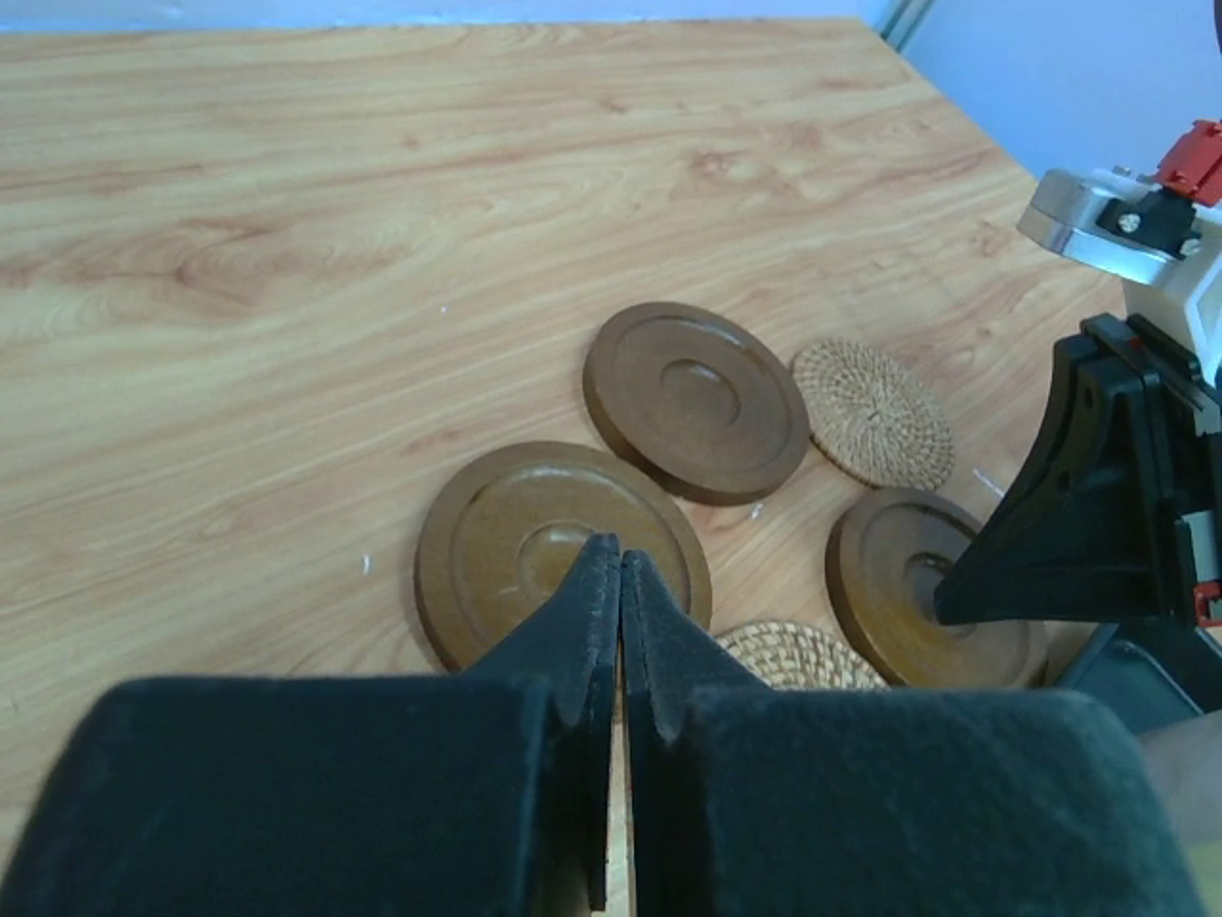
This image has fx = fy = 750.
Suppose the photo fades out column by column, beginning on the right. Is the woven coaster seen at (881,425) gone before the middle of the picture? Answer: yes
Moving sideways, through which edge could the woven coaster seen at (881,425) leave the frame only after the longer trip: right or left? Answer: left
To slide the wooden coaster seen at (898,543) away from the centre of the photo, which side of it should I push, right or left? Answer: left
